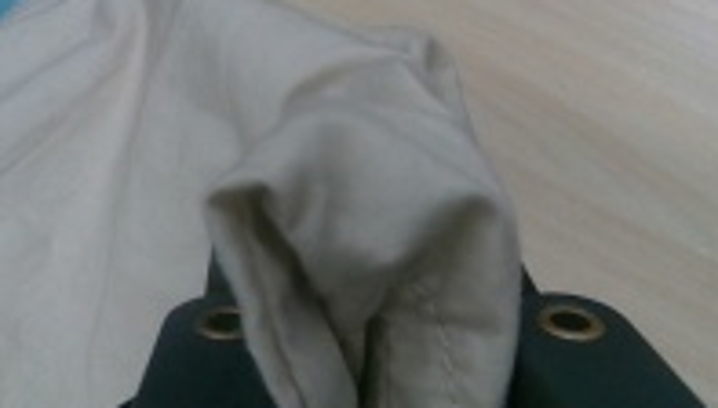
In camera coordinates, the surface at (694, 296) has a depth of 29 cm.
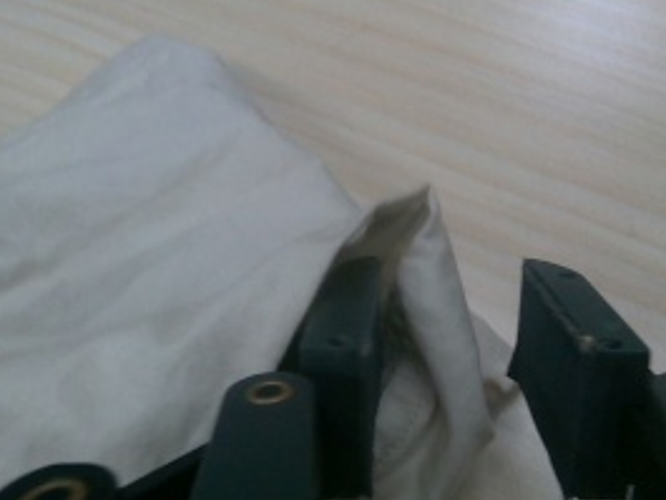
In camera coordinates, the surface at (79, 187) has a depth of 21 cm.
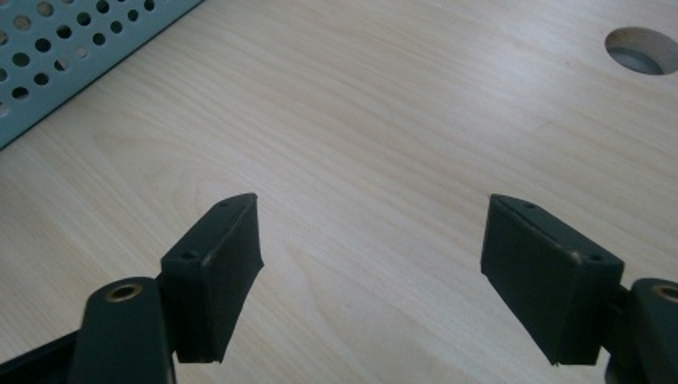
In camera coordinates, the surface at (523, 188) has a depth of 19 cm.
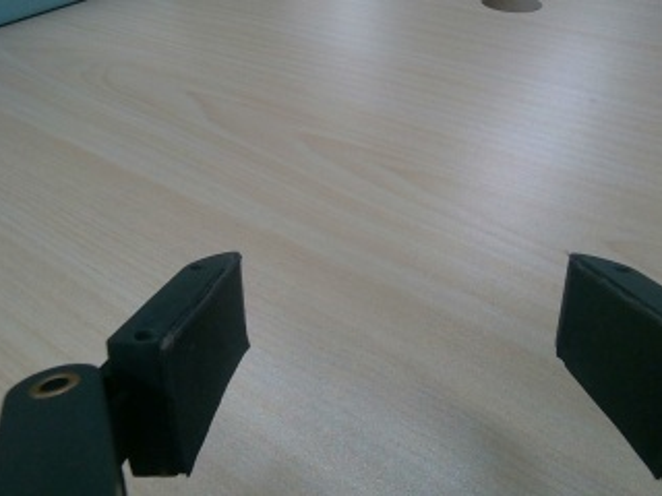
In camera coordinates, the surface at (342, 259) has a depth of 17 cm.
